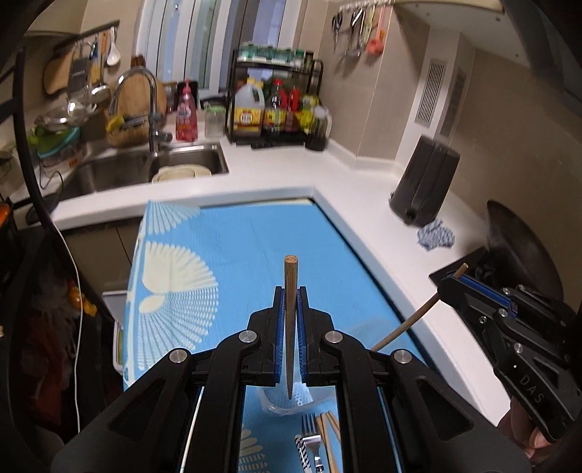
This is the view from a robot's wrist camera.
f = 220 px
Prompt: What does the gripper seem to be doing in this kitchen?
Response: handling chopsticks over a utensil holder

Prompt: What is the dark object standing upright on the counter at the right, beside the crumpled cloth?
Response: It is a dark, tapered block-like container that leans slightly to one side.

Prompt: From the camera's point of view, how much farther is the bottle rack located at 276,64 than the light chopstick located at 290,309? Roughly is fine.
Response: 0.60 meters

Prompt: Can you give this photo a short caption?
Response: Robot gripper working in a small kitchen

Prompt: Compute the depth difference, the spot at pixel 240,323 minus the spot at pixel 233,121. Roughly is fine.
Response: -0.45 meters

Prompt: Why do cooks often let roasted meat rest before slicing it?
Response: Resting helps the meat hold on to its juices when it is cut.

